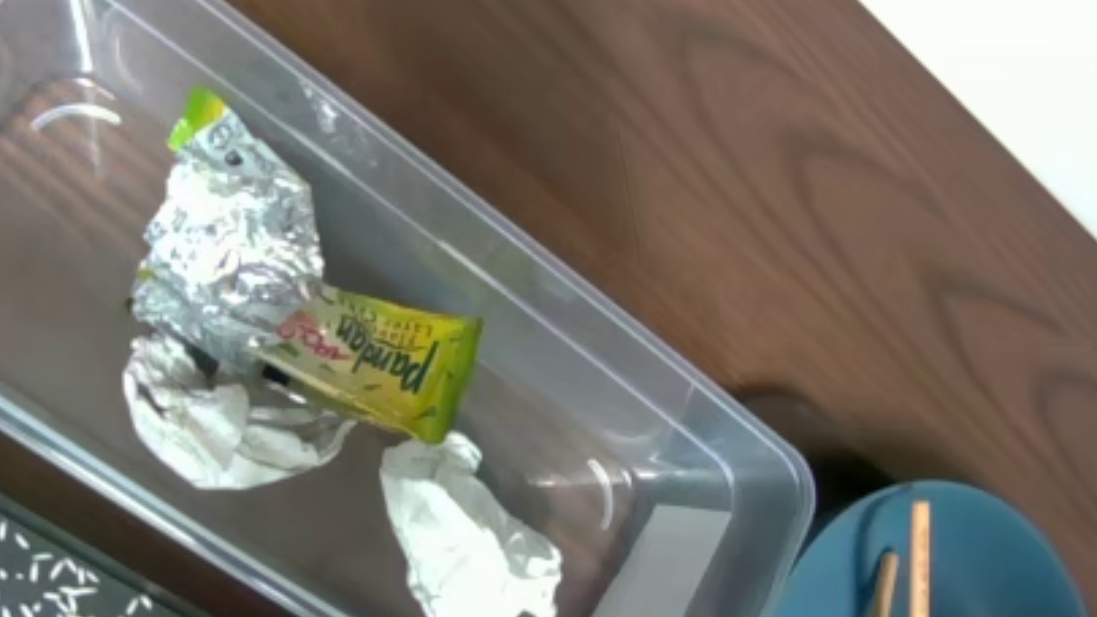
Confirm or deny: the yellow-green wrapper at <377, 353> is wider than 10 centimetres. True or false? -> false
